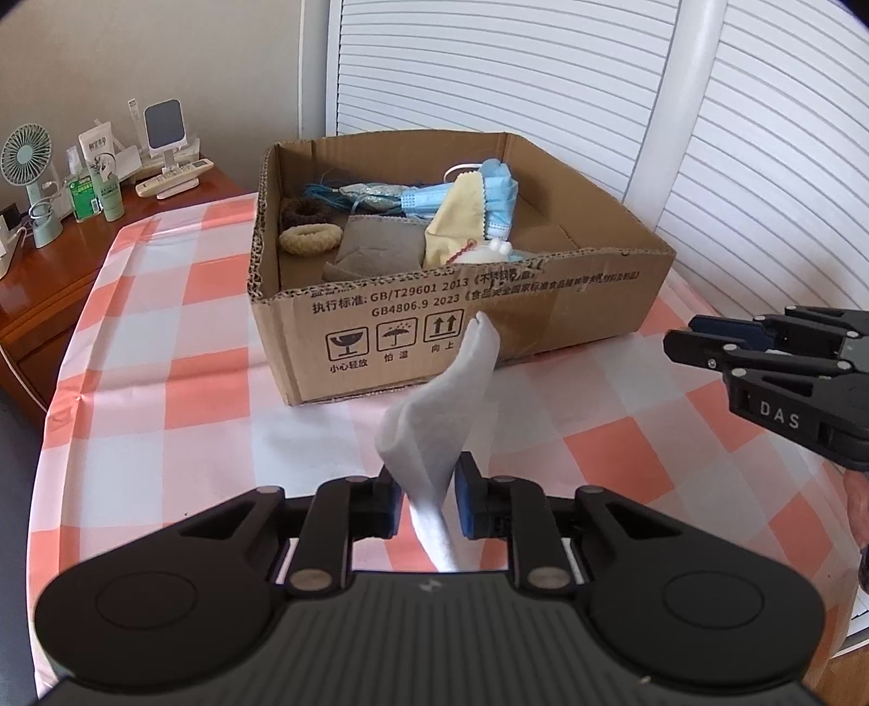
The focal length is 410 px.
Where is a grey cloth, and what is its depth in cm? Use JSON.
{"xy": [378, 246], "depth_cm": 25.5}
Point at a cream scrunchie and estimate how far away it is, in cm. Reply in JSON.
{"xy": [306, 241], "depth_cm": 25.9}
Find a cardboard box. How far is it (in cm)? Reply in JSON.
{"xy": [336, 339], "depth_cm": 18.1}
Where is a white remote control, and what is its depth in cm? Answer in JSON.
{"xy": [179, 175], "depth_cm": 48.6}
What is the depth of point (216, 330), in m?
0.242
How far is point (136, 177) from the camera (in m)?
0.521
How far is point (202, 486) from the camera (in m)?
0.172
